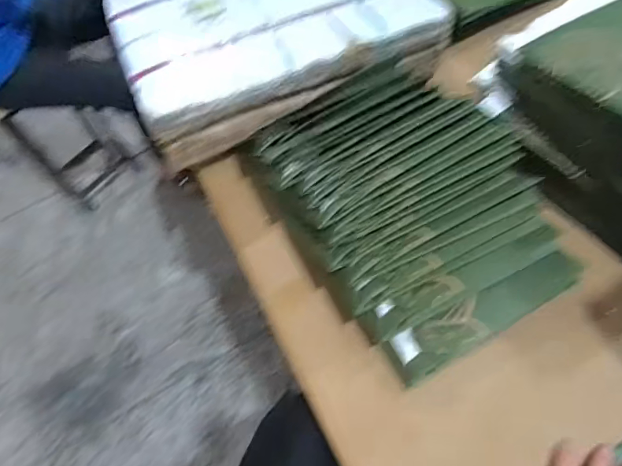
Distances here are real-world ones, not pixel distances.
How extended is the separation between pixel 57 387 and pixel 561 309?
4.476 feet

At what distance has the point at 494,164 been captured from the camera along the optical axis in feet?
1.814

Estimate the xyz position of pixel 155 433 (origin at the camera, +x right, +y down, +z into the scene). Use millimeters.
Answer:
(-424, 546, 1218)

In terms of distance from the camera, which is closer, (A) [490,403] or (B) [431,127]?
(A) [490,403]

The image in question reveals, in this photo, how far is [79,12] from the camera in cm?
144.9

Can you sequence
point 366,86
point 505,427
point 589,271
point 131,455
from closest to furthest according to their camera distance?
point 505,427 < point 589,271 < point 366,86 < point 131,455

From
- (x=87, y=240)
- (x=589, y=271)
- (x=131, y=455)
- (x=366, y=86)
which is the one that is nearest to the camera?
(x=589, y=271)

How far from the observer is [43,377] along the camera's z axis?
134.3 cm

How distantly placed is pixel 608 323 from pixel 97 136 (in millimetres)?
1698

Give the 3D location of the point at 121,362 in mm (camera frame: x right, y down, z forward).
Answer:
(-573, 392, 1351)

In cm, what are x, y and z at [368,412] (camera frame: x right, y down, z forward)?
(6.6, 20.5, 50.9)

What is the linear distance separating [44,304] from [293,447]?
129.6 cm

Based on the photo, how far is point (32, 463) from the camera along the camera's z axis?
120.2 centimetres

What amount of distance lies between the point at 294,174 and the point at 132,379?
1.040m

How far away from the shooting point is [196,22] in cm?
77.7

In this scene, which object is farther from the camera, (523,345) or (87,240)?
(87,240)

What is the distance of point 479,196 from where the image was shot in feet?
1.780

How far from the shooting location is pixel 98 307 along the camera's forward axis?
1.461 metres

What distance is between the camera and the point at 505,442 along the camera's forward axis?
1.609ft

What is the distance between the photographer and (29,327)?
1.443 meters

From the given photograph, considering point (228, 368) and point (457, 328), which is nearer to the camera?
point (457, 328)

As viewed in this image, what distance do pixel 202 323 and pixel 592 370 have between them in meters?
1.118

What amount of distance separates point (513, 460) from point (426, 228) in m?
0.268
